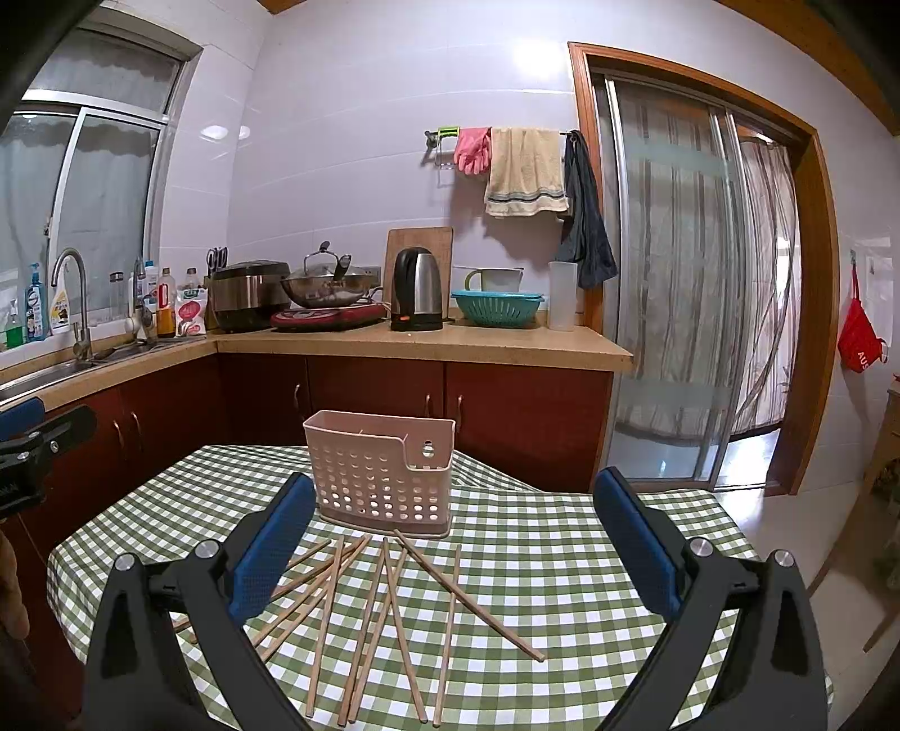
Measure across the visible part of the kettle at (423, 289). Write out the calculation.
Physical size ≈ 13.7 cm
Edges: (392, 289), (441, 289)
Size in pixels = 441 - 392 = 49 px
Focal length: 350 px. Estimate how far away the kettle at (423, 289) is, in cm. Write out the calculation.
Distance = focal length * physical size / size in pixels = 350 * 13.7 / 49 = 97.9 cm
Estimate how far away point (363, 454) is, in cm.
39.1
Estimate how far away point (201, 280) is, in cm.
110.6
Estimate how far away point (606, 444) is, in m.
1.55
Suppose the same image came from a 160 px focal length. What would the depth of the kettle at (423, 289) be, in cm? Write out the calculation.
Distance = focal length * physical size / size in pixels = 160 * 13.7 / 49 = 44.7 cm
